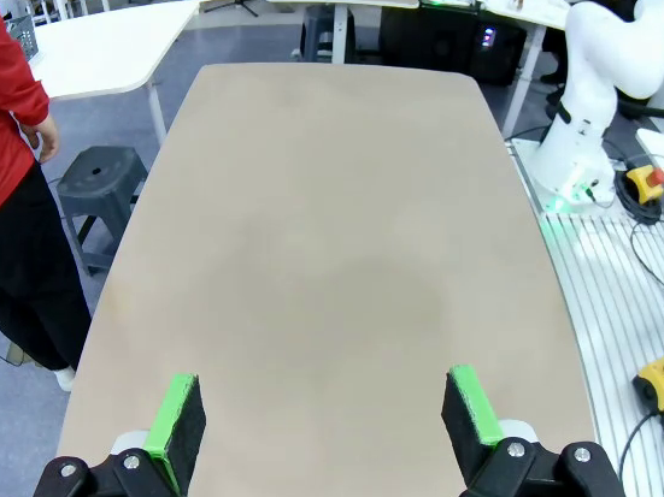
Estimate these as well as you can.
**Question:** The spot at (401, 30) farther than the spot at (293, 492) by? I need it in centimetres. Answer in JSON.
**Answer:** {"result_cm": 135.7}

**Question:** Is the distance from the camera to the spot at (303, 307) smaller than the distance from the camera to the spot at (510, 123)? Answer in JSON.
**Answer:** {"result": true}

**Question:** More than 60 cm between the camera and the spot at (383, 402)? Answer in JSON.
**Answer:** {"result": false}

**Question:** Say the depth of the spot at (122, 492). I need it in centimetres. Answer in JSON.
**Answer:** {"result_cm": 8.2}

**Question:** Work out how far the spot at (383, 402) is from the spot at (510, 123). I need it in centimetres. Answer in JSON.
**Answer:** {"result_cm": 213.0}

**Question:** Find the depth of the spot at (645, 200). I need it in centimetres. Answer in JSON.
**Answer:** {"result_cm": 83.8}

